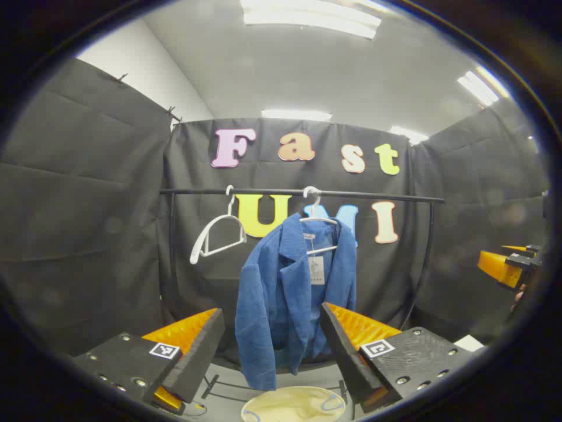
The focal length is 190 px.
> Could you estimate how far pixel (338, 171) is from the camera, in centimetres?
104.9 cm
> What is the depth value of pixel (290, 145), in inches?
44.5 in
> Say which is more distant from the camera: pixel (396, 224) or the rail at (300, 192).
Pixel (396, 224)
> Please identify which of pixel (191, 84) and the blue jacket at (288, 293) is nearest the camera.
The blue jacket at (288, 293)
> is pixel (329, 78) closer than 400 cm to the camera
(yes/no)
Yes
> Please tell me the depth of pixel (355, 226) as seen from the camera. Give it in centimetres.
97.5 cm
